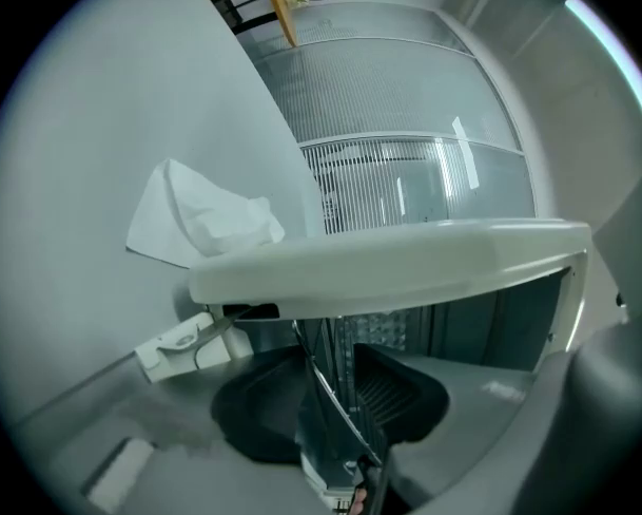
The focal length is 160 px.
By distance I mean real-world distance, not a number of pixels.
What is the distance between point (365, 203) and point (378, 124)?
480 millimetres

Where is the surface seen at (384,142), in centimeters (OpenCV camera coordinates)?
(34.1, -63.2, 73.3)

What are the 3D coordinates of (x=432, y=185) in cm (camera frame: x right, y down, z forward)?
(60.9, -40.3, 72.4)

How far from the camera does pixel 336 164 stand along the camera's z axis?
2.586ft

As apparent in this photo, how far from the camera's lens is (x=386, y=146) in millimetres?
735

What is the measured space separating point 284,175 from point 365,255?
27.1cm

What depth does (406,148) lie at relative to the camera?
2.360 ft

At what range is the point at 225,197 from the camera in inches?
3.82

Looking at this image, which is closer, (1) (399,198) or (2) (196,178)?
(2) (196,178)

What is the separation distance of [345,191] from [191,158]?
0.81 meters

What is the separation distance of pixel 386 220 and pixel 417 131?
22.49 inches

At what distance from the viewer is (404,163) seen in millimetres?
733

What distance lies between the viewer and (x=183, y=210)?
0.07 meters

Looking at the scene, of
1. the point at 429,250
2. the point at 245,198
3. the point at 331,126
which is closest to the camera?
the point at 429,250

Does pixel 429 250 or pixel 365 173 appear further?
pixel 365 173

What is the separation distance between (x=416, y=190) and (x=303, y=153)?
655 mm

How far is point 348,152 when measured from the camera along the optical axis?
30.32 inches

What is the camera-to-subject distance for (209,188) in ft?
0.28

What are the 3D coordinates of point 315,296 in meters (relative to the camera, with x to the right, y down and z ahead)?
(-0.002, 0.012, 0.048)

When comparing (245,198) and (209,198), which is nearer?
(209,198)

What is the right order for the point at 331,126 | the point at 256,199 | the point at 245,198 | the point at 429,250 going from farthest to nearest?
the point at 331,126 → the point at 256,199 → the point at 245,198 → the point at 429,250

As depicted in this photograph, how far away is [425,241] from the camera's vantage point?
0.135 feet

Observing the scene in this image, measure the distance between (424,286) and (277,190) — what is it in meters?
0.23
